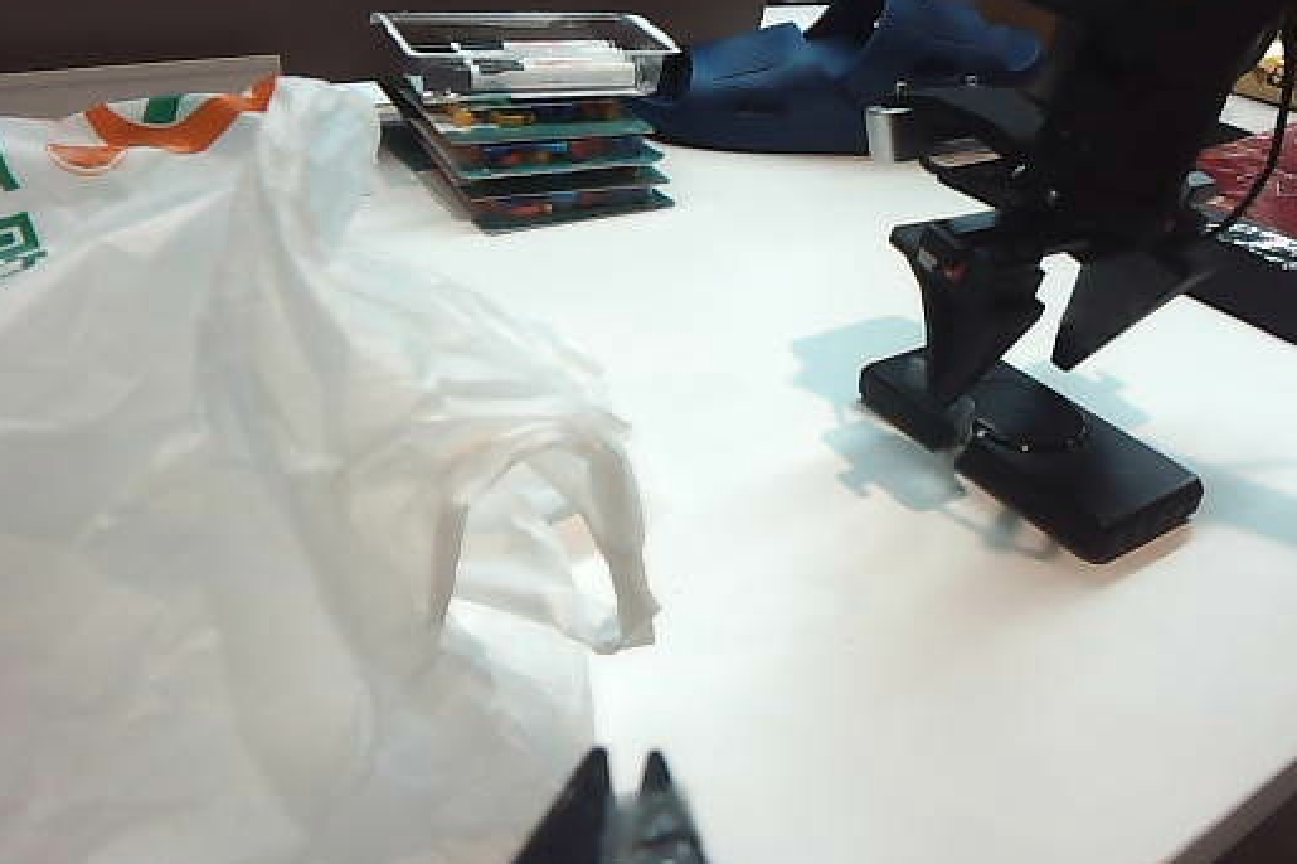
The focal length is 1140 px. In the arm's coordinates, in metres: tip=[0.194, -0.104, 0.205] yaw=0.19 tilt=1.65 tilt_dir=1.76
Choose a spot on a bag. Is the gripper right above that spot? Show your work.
Bag: at (210, 484)
Where the gripper would land: below the image
Gap right in the image ≈ -0.104 m
Gap up in the image ≈ 0.142 m
Image right, in the arm's axes = (cos(yaw), sin(yaw)) = (cos(0.19), sin(0.19)) = (0.982, 0.189)
Image up, in the arm's axes = (-sin(yaw), cos(yaw)) = (-0.189, 0.982)
Move = gap right × image right + gap up × image up = -0.104 × (0.982, 0.189) + 0.142 × (-0.189, 0.982) = (-0.129, 0.120) m
Target = tip + move = (0.194, -0.104) + (-0.129, 0.120) = (0.065, 0.016) m
Distance to move = √((-0.129)² + 0.120²) = 0.176 m
Lined up (within 0.02 m)? 0.176 ≥ 0.02, so no
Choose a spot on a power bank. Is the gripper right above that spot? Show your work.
Power bank: at (1051, 447)
Where the gripper would land: below the image
Gap right in the image ≈ 0.144 m
Gap up in the image ≈ 0.342 m
Image right, in the arm's axes = (cos(yaw), sin(yaw)) = (cos(0.19), sin(0.19)) = (0.982, 0.189)
Image up, in the arm's axes = (-sin(yaw), cos(yaw)) = (-0.189, 0.982)
Move = gap right × image right + gap up × image up = 0.144 × (0.982, 0.189) + 0.342 × (-0.189, 0.982) = (0.077, 0.363) m
Target = tip + move = (0.194, -0.104) + (0.077, 0.363) = (0.271, 0.259) m
Distance to move = √(0.077² + 0.363²) = 0.371 m
Lined up (within 0.02 m)? 0.371 ≥ 0.02, so no
